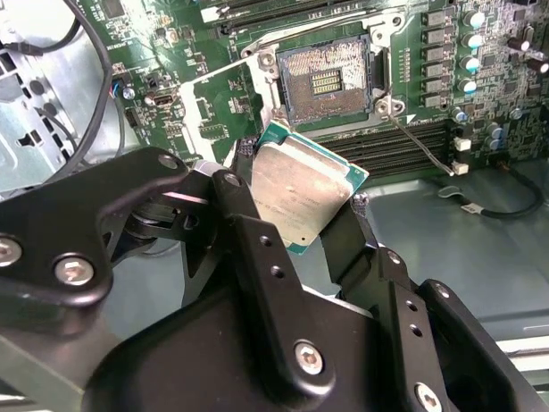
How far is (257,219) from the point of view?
3.98 inches

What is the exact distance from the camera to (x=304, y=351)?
0.065m

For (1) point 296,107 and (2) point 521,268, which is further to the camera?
(1) point 296,107

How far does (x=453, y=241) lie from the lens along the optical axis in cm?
23.0

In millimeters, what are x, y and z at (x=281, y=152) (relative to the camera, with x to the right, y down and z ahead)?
(3, -21, 140)

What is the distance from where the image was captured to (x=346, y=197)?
143 mm

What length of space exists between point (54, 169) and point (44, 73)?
10.5 cm

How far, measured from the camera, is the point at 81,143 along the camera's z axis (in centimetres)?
20.0

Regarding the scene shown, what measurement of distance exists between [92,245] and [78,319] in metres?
0.015

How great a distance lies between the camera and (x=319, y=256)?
242mm

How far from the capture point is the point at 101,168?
0.298ft

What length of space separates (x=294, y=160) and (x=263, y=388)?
94 millimetres

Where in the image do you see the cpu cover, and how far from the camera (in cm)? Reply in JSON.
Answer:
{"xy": [187, 105], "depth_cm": 24.8}

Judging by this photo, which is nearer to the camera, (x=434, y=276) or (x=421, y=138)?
(x=434, y=276)

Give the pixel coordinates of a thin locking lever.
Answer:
[422, 146]

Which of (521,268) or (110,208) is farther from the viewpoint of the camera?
(521,268)

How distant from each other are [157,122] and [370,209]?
6.76 inches

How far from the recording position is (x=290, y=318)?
0.070m

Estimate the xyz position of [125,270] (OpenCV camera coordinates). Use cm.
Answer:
(-11.4, 4.9, 26.9)
